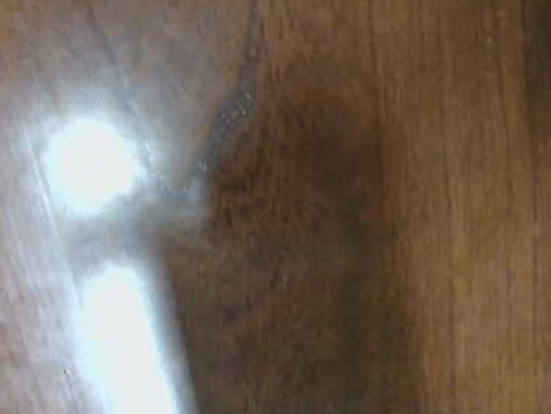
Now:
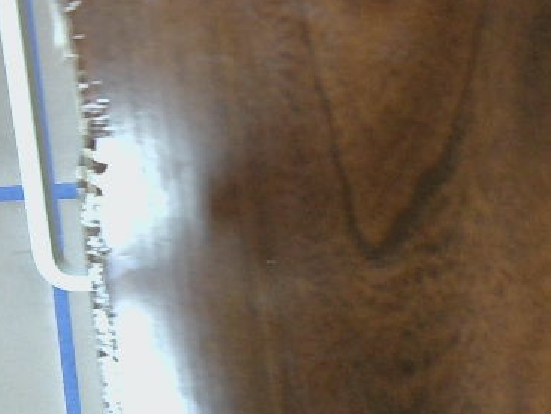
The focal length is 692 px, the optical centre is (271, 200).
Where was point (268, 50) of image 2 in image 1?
out of view
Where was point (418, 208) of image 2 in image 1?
[219, 145]
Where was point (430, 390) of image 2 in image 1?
[258, 334]
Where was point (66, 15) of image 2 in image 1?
out of view
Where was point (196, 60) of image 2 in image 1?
out of view
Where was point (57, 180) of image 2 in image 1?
out of view
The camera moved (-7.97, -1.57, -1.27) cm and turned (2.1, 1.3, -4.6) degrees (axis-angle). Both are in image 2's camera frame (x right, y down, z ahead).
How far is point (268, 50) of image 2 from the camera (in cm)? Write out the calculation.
In image 1: out of view, so can't triangulate
Depth by eye ~ 25.1 cm
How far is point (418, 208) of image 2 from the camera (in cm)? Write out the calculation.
In image 1: (219, 145)
Lens distortion: small
With the camera's turn undone = (219, 145) rotated by (-2.1, -1.3, 4.6) degrees = (207, 166)
Shift in x = 207 - 418 = -211 px
Pixels from centre = 207 - 271 = -64 px
Depth = (focal length * move right - pixels from centre * move ahead) / shift = (692 * (-7.97) - (-64) * (-1.27)) / (-211) = (-5515.24 - 81.28) / (-211) = -5596.52 / (-211) = 26.5 cm
